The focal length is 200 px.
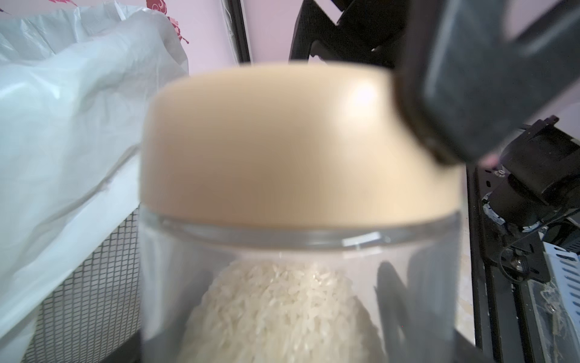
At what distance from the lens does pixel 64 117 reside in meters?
0.065

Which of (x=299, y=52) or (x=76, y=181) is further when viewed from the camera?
(x=299, y=52)

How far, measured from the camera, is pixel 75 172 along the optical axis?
0.075 metres

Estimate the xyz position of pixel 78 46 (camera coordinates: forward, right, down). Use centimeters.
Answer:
(6.6, -7.1, -3.9)

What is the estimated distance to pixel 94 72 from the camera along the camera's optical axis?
7.2 centimetres

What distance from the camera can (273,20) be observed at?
656 mm

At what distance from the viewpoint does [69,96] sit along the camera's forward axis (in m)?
0.065

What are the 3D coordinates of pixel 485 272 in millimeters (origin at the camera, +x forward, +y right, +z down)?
(290, 280, 133)

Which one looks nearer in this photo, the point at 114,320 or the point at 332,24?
the point at 332,24

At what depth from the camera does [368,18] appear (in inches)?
4.37

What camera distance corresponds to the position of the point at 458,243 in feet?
0.982

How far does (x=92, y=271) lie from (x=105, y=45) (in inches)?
4.49

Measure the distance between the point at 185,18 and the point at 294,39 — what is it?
677 mm

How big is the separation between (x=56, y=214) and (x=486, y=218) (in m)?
0.493

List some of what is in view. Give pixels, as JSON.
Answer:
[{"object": "rice", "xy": [279, 314]}]

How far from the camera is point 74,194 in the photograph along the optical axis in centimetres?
7.8

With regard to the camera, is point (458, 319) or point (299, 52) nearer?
point (299, 52)
